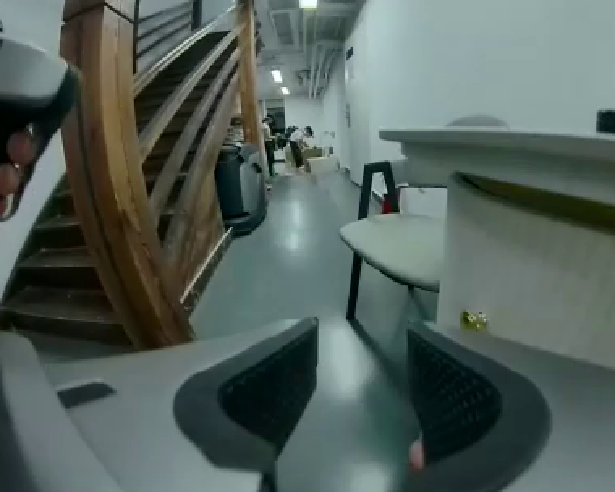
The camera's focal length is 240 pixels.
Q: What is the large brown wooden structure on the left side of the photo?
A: A wooden staircase
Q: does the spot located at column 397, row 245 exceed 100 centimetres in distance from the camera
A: no
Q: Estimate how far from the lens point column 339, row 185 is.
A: 334.8 centimetres.
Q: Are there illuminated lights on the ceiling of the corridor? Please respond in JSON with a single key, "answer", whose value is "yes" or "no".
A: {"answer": "yes"}
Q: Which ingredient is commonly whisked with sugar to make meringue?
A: Egg whites
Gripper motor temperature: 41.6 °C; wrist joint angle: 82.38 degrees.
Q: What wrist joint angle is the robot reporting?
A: The reported wrist joint angle is 82.38 degrees.
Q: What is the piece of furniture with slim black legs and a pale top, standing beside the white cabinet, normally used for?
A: Sitting on
